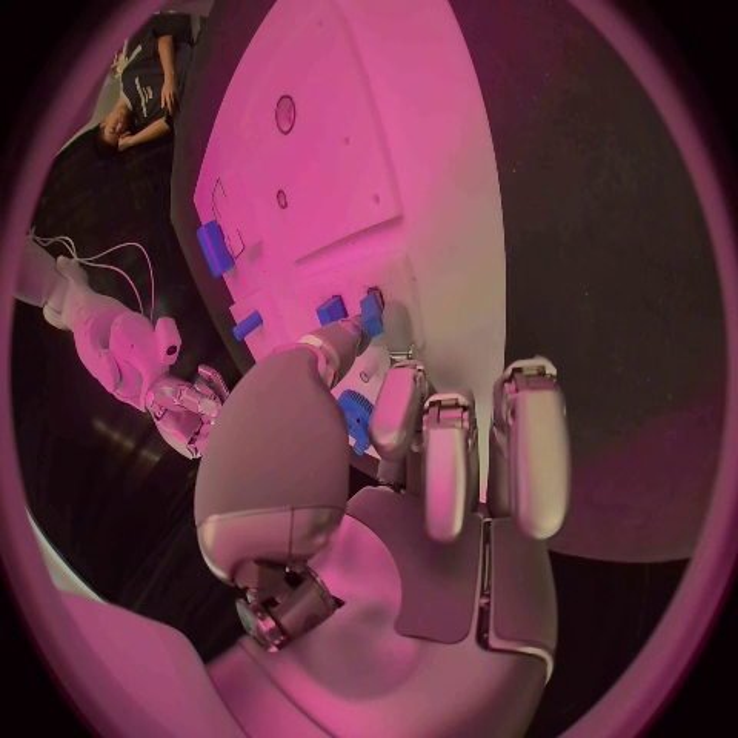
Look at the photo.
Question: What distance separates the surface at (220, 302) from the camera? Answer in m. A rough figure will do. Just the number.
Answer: 0.36

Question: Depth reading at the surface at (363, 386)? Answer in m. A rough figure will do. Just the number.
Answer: 0.21

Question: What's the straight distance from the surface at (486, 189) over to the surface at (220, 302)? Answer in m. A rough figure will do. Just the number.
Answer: 0.46

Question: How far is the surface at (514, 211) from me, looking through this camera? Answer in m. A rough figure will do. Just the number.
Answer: 0.08

